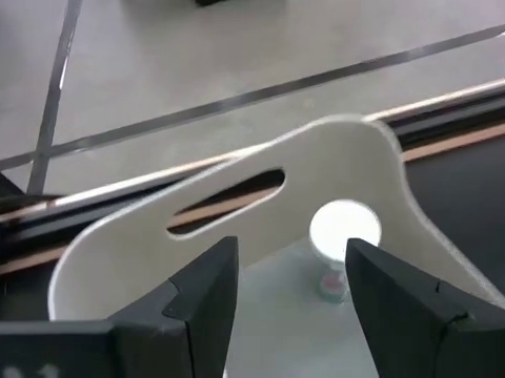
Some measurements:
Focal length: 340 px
**Quick one: depth of the white cap near <345, 221> (cm)? No need to be exact. Don't use digits.**
fourteen centimetres

**Relative to the hand, does the white cap near <345, 221> fall on the left or right?**
right

